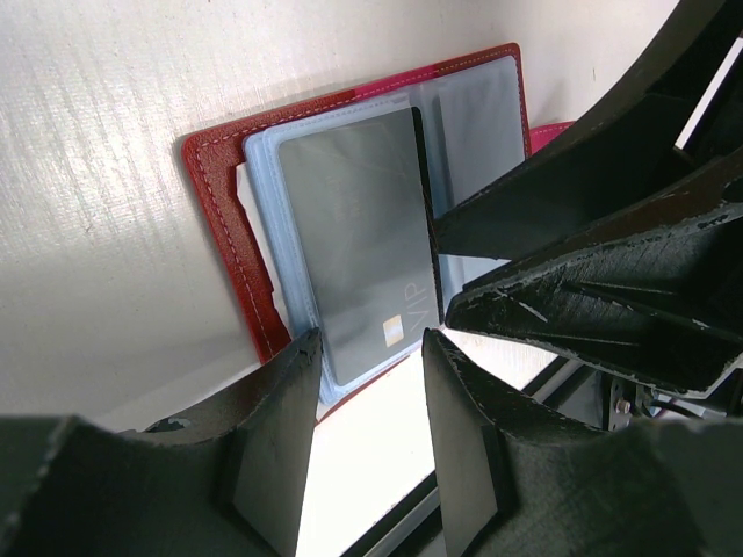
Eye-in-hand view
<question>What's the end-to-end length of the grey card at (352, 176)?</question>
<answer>0.085 m or so.</answer>
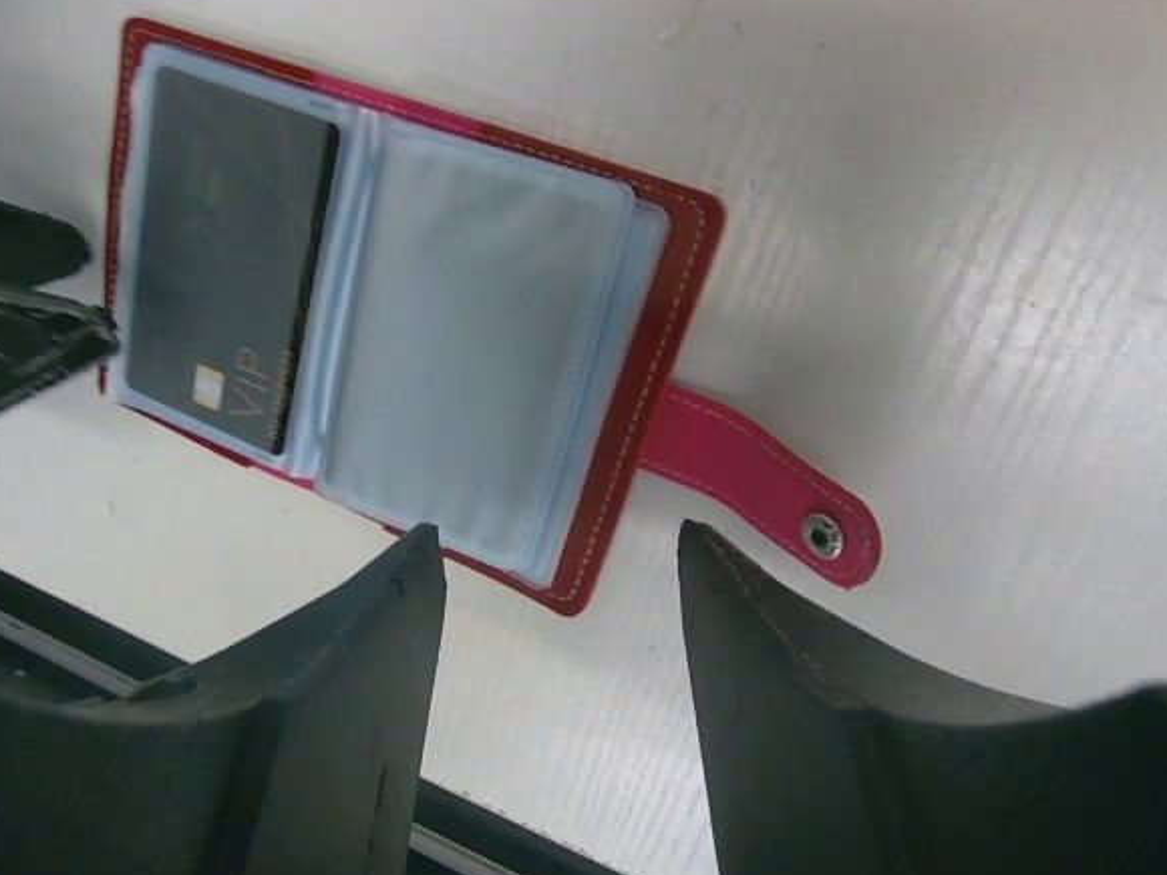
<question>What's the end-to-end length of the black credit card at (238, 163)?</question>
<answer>0.084 m or so.</answer>
